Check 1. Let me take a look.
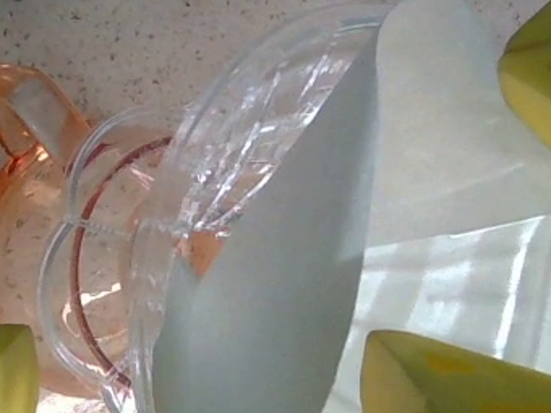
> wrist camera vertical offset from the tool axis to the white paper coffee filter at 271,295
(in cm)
1.1 up
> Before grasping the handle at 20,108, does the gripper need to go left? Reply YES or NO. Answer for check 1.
YES.
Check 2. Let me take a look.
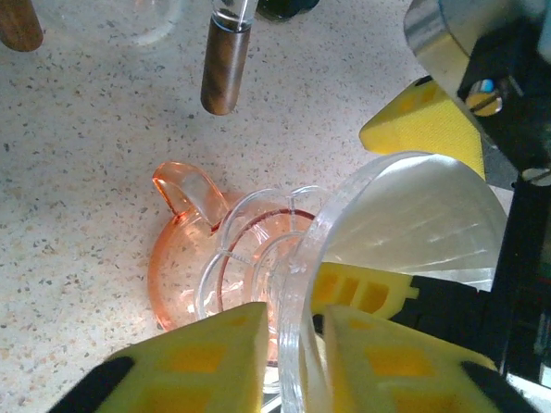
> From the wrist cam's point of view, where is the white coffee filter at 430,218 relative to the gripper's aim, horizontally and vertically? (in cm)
5.1 right, 0.1 up
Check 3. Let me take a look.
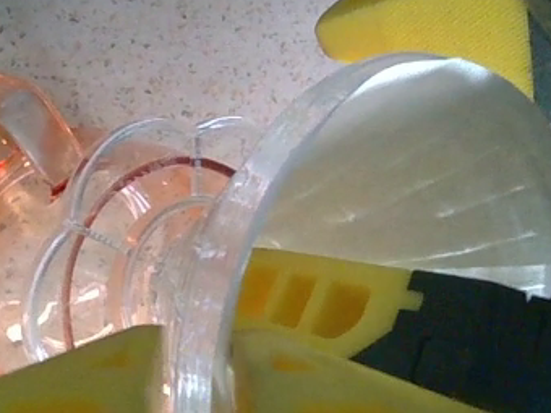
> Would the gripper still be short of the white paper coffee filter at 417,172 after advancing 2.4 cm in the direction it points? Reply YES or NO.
YES.
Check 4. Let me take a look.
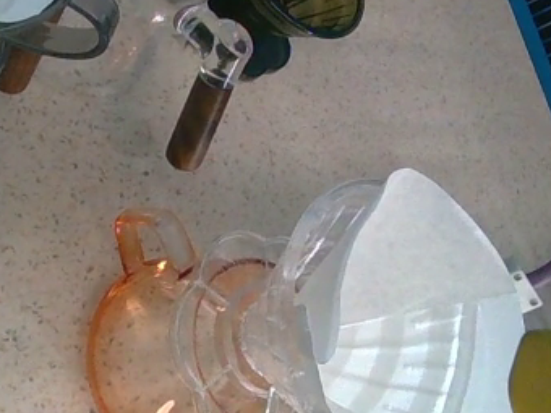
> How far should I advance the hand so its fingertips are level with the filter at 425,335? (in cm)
9.5
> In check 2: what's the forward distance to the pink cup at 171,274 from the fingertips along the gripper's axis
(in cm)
11.1
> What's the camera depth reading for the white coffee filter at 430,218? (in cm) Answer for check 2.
13.8
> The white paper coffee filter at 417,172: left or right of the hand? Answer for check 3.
right
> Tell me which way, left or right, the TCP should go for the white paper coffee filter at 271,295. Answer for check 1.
right
